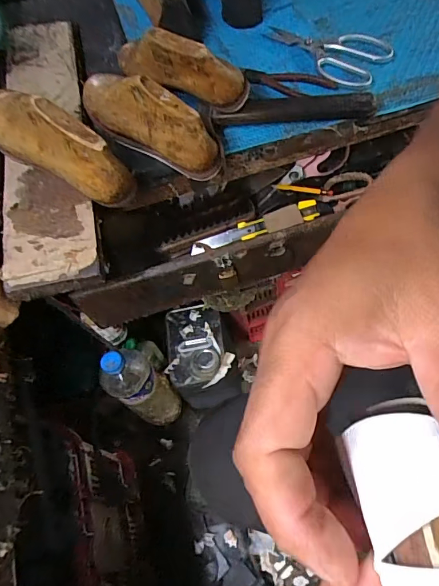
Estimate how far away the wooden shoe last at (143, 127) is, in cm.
52.6
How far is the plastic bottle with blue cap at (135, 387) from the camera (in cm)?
70.5
